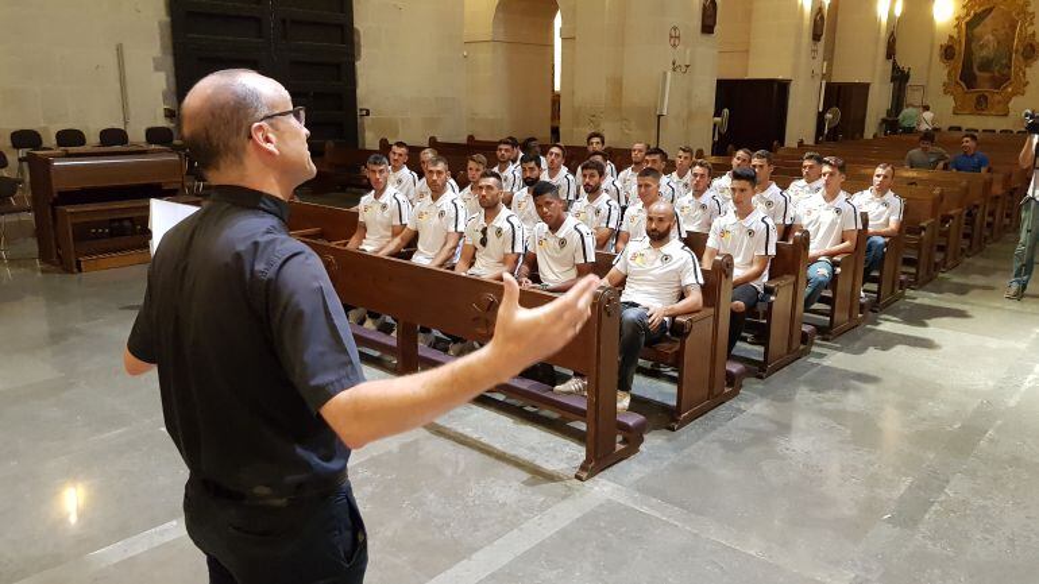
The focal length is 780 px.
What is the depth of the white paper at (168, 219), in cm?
349.8
